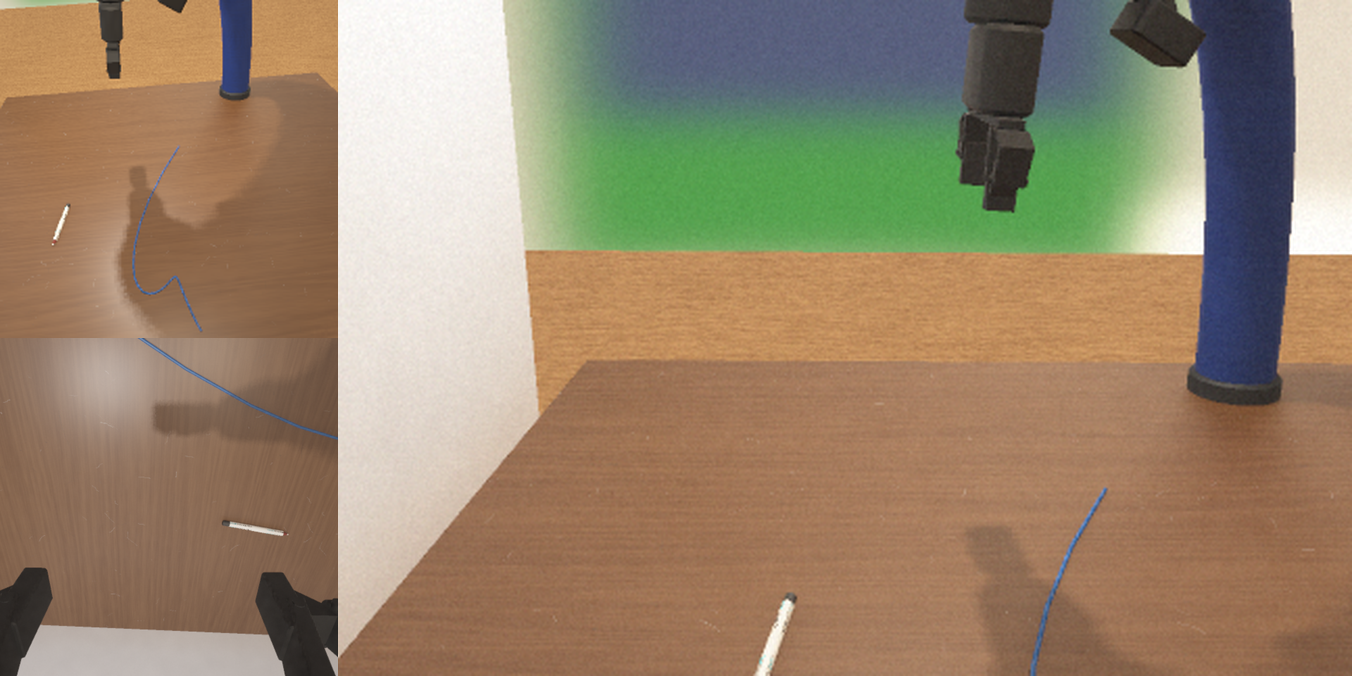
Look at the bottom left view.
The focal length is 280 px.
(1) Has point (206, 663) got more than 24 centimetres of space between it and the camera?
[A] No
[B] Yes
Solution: [B]
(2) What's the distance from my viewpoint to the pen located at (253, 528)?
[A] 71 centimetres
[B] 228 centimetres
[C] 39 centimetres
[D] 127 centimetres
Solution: [C]
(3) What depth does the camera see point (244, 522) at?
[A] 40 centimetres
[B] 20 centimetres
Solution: [A]
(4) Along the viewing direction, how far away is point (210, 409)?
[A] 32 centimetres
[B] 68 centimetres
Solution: [A]
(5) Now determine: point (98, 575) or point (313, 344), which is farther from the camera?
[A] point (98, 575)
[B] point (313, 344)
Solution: [A]
